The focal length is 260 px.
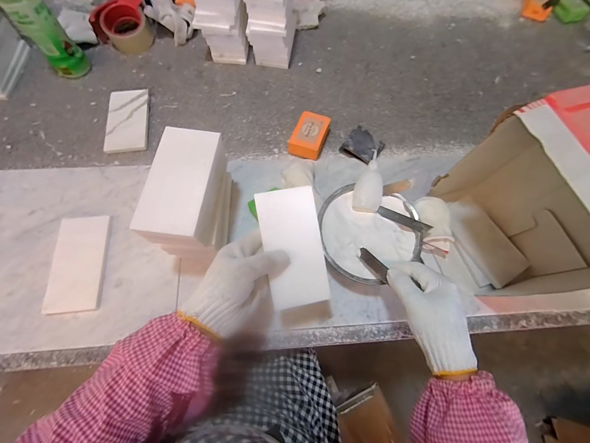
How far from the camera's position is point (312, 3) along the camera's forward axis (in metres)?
0.710

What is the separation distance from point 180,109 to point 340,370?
1.089 meters

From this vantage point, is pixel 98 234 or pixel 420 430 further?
pixel 98 234

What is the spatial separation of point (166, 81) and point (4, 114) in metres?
0.321

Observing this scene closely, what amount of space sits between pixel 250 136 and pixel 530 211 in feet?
1.667

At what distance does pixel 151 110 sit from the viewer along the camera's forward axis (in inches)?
21.81

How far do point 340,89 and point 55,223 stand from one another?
0.615 meters

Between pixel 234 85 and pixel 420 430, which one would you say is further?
pixel 234 85

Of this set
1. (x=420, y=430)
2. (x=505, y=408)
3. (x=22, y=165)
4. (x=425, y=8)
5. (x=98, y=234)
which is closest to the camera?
(x=505, y=408)

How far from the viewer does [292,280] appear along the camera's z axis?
1.107 ft

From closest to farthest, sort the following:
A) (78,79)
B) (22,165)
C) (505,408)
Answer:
(505,408), (22,165), (78,79)

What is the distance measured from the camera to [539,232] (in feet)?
1.351

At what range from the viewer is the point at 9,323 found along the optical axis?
389 millimetres

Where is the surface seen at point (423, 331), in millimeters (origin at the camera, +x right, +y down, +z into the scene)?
(143, 123, 294)

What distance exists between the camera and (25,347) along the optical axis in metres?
0.383

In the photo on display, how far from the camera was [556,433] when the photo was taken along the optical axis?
1.032 meters

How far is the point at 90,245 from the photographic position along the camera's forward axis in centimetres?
42.8

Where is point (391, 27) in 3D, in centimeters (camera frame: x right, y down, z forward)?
(25.8, -51.4, 70.1)

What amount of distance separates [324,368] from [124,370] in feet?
3.386

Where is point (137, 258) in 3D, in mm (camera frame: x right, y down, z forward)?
(-258, 61, 431)

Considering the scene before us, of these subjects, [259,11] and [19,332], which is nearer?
[19,332]

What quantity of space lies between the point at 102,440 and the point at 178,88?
60.7cm

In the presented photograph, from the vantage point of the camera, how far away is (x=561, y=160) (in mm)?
246
